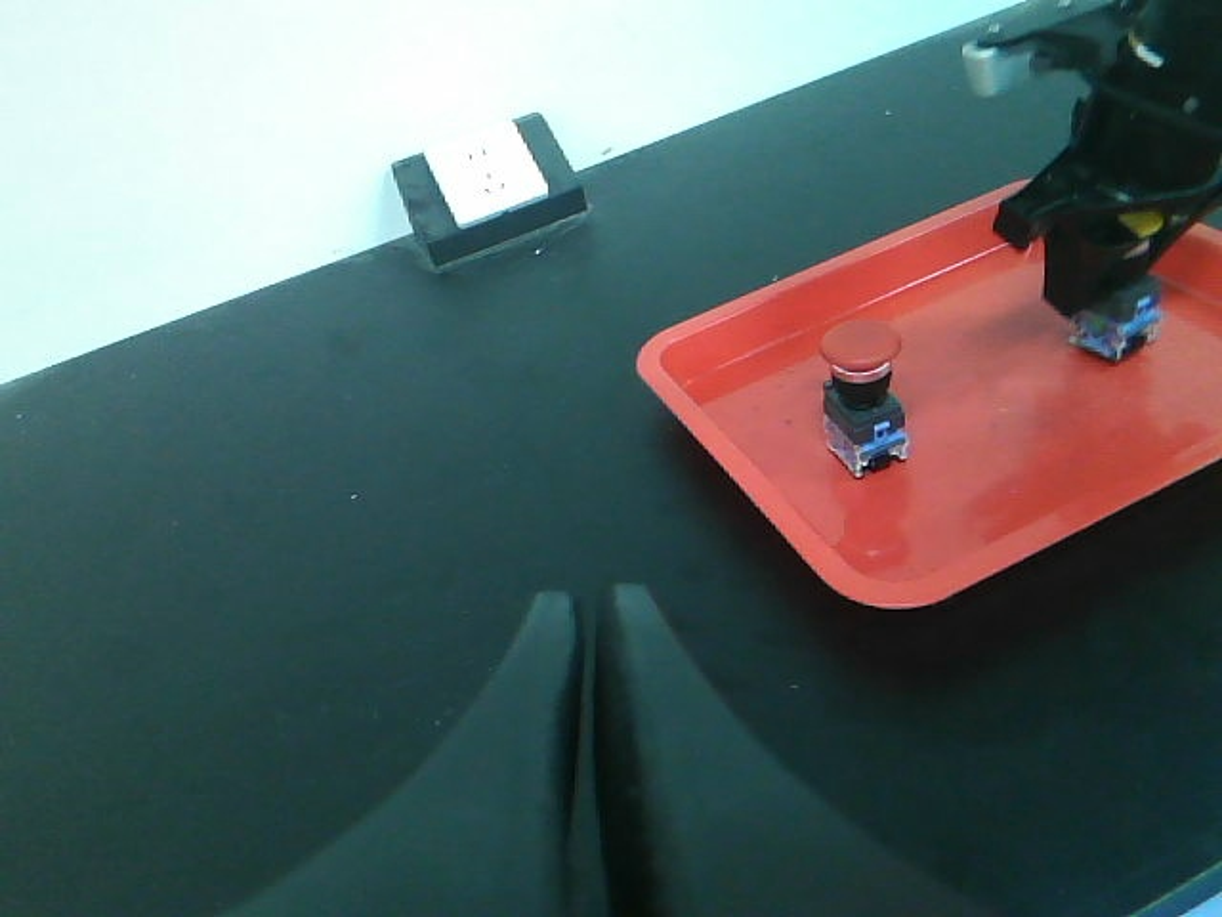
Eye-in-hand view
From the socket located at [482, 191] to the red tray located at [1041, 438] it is 50 cm.
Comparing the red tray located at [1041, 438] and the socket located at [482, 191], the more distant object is the socket.
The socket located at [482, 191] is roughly 15 cm across.
